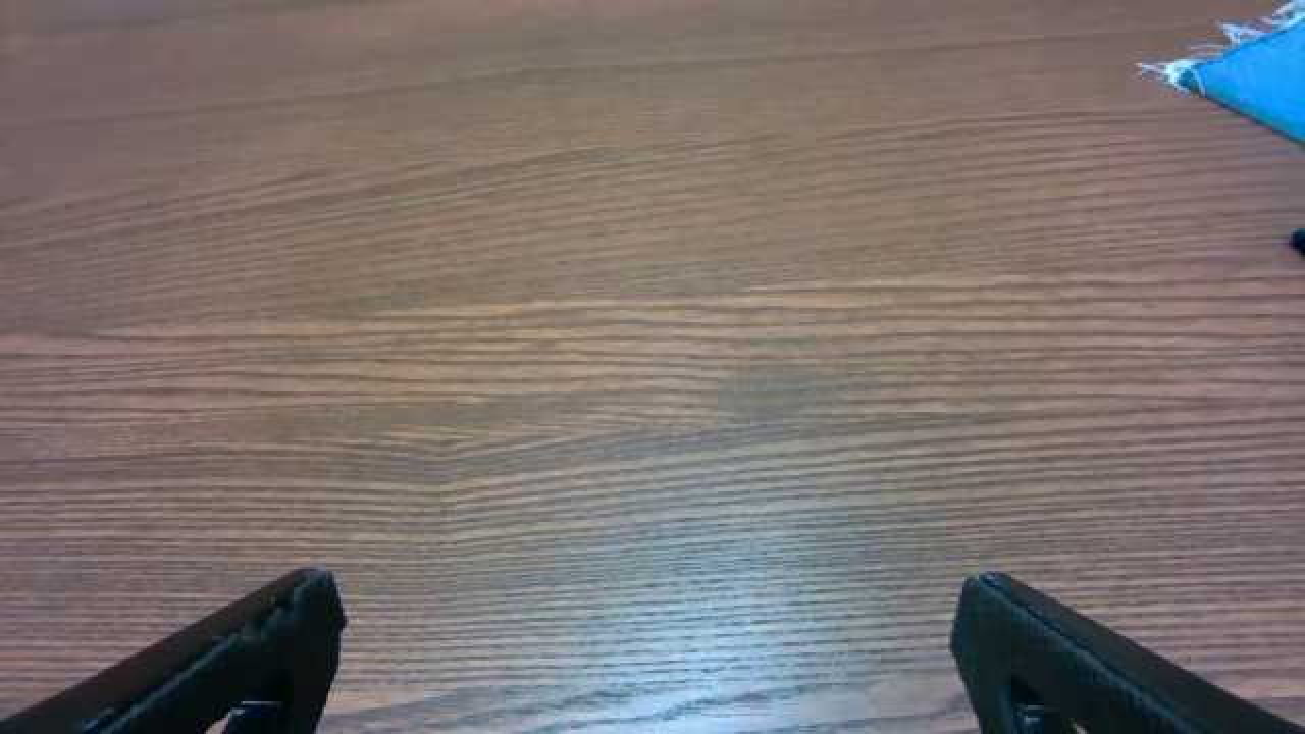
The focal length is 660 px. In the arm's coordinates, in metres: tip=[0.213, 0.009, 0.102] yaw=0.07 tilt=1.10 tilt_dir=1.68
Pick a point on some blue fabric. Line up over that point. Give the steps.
Blue fabric: at (1253, 80)
Spot straight below the gripper: below the picture
Gap right in the picture ≈ 0.312 m
Gap up in the picture ≈ 0.304 m
Picture right, in the arm's axes = (cos(yaw), sin(yaw)) = (cos(0.07), sin(0.07)) = (0.998, 0.070)
Picture up, in the arm's axes = (-sin(yaw), cos(yaw)) = (-0.070, 0.998)
Move = gap right × picture right + gap up × picture up = 0.312 × (0.998, 0.070) + 0.304 × (-0.070, 0.998) = (0.290, 0.325) m
Target = tip + move = (0.213, 0.009) + (0.290, 0.325) = (0.503, 0.334) m
Length of the move = √(0.290² + 0.325²) = 0.436 m
Lined up before moving (within 0.02 m)? 0.436 ≥ 0.02, so no
